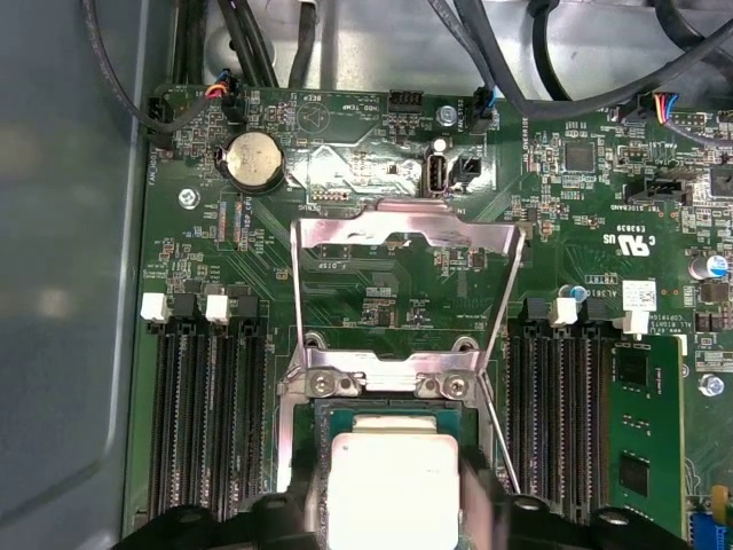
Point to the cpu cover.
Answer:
[345, 227]

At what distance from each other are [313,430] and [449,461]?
0.047m

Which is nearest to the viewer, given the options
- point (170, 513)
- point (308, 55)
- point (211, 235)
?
point (170, 513)

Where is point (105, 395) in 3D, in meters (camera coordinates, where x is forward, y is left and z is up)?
(0.147, 0.084, -0.038)

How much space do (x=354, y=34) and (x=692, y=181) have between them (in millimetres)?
147

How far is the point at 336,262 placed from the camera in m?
0.166

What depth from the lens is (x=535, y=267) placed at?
0.169 meters

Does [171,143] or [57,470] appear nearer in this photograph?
[57,470]

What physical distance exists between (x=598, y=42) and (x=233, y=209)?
0.169m

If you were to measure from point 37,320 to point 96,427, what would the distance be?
47 mm

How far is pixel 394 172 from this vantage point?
6.69 inches

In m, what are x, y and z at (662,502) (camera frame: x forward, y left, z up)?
(0.136, -0.090, -0.067)

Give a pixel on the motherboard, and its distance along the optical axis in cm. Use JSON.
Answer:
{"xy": [641, 219], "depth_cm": 17.2}

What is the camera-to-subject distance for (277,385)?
0.521 feet

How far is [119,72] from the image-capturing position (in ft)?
0.487

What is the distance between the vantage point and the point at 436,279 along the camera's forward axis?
167 mm

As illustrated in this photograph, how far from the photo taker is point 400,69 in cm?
18.8

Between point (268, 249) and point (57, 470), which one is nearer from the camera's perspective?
point (57, 470)

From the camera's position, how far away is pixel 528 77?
0.190 metres
